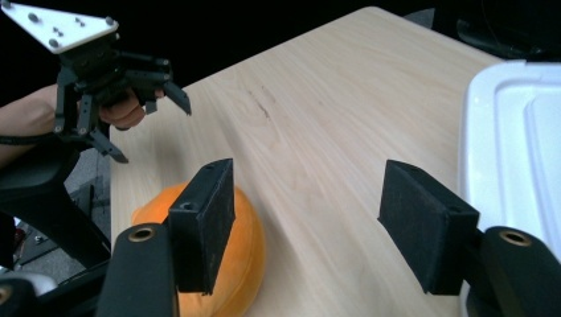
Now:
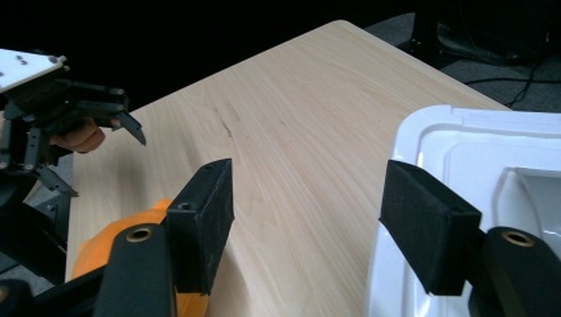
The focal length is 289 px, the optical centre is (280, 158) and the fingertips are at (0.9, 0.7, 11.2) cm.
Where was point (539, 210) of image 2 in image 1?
out of view
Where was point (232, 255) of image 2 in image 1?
[279, 227]
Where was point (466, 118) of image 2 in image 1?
[543, 72]
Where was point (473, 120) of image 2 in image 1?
[552, 74]
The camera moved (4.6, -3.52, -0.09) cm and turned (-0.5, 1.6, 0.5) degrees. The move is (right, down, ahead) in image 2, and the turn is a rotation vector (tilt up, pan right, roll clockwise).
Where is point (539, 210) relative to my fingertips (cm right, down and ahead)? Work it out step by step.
Match in image 1: out of view, so can't triangulate
Depth ≈ 15.0 cm
Right of the camera ≈ 13.6 cm
Down from the camera ≈ 2.8 cm
From the fingertips = (right, down, depth) - fingertips = (13.6, 2.8, 15.0) - (0.9, 0.7, 11.2) = (12.7, 2.1, 3.8) cm
Is that point where the fingertips would close? no
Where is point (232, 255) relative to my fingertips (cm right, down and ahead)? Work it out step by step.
Match in image 1: (279, 227)
Lens distortion: small
Corrected for the turn = (279, 227) rotated by (0.5, -1.6, -0.5) degrees = (272, 224)
Disparity in x = 272 - 232 = 40 px
Pixels from centre = 272 - 280 = -8 px
Depth = (focal length * move right - pixels from centre * move ahead) / disparity = (289 * 4.6 - (-8) * (-0.09)) / 40 = (1329.4 - 0.72) / 40 = 1328.68 / 40 = 33.2 cm
Right of the camera ≈ -5.6 cm
Down from the camera ≈ 11.3 cm
From the fingertips = (right, down, depth) - fingertips = (-5.6, 11.3, 33.2) - (0.9, 0.7, 11.2) = (-6.5, 10.6, 22.0) cm
Is that point where the fingertips would close? no
